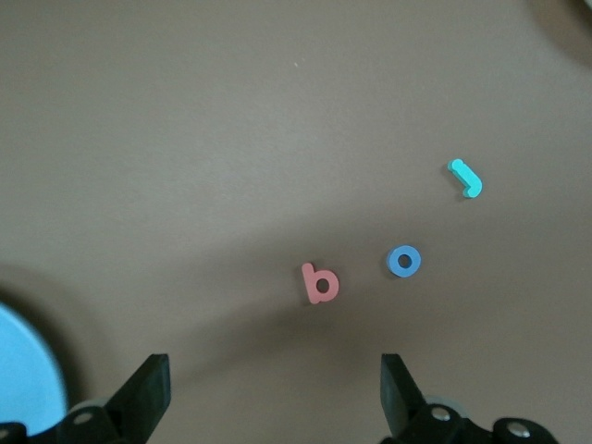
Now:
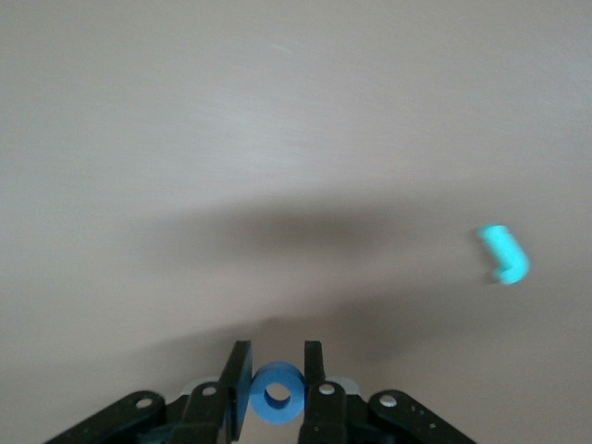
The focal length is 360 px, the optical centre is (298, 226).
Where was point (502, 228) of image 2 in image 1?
[459, 160]
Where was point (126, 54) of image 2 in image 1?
[196, 85]
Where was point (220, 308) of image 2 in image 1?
[282, 245]
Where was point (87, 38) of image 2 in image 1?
[170, 79]
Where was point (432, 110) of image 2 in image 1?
[400, 91]
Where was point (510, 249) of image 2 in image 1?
[468, 173]
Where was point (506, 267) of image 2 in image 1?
[469, 187]
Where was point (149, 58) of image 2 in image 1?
[212, 86]
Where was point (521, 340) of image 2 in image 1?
[489, 236]
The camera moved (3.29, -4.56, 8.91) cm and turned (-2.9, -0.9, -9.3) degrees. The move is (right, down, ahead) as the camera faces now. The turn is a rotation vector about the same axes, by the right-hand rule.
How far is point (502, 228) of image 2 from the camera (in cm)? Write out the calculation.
Match in image 1: (459, 160)
Lens distortion: small
With the camera's turn undone = (459, 160) rotated by (2.9, 0.9, 9.3) degrees = (477, 168)
Disparity in y = 168 - 228 = -60 px
Pixels from centre = 168 - 226 = -58 px
Depth = (focal length * move down - pixels from centre * move ahead) / disparity = (360 * (-4.56) - (-58) * 8.91) / (-60) = (-1641.6 - (-516.78)) / (-60) = -1124.82 / (-60) = 18.7 cm
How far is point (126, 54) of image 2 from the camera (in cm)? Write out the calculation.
Match in image 1: (196, 85)
Lens distortion: small
With the camera's turn undone = (196, 85) rotated by (2.9, 0.9, 9.3) degrees = (226, 50)
Disparity in x = 226 - 126 = 100 px
Pixels from centre = 226 - 298 = -72 px
Depth = (focal length * move right - pixels from centre * move ahead) / disparity = (360 * 3.29 - (-72) * 8.91) / 100 = (1184.4 - (-641.52)) / 100 = 1825.92 / 100 = 18.3 cm
